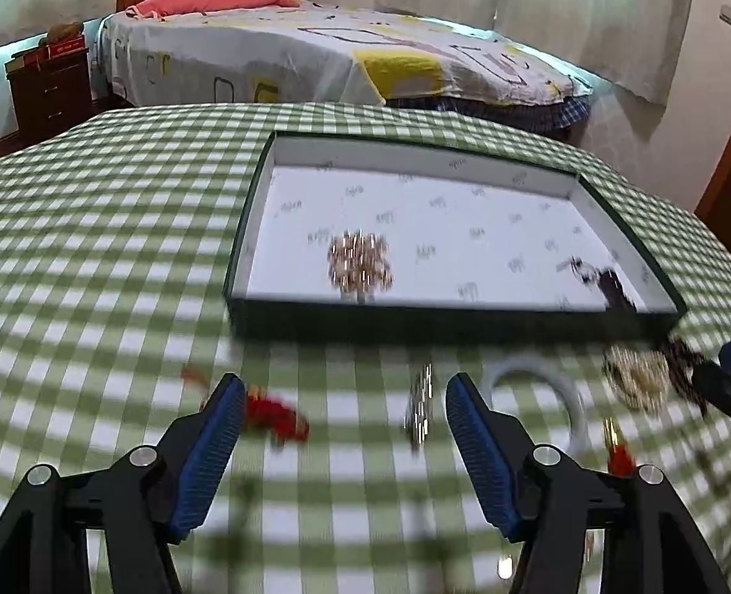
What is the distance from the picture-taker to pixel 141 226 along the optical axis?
0.249 m

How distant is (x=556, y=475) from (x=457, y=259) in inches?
8.37

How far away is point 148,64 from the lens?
3.292 feet

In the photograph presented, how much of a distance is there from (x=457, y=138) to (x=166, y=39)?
106.7cm

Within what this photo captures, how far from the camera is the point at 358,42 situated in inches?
24.21

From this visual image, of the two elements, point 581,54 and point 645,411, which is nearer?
point 645,411

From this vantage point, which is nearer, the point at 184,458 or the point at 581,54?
the point at 184,458

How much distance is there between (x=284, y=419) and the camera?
159 millimetres

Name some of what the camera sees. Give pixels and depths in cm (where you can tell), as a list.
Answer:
- gold brooch [359, 265]: 23.8 cm
- black cord pendant [603, 285]
- white bangle [539, 391]
- red ornament [276, 417]: 15.8 cm
- green-and-white checked tablecloth [36, 289]: 18.8 cm
- dark-edged tray [470, 319]: 19.2 cm

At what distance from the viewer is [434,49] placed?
2.546 ft

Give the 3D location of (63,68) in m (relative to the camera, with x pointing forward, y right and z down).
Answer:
(1.178, -1.487, -1.129)

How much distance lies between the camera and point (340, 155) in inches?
13.13

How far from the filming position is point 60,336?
17.0 cm

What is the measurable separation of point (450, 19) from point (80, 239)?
6.577ft

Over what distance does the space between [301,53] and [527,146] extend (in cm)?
42.0

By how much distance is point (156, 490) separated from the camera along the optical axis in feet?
0.206

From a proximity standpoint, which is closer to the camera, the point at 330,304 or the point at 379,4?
the point at 330,304

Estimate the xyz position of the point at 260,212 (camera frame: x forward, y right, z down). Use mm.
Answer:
(261, -75, -60)
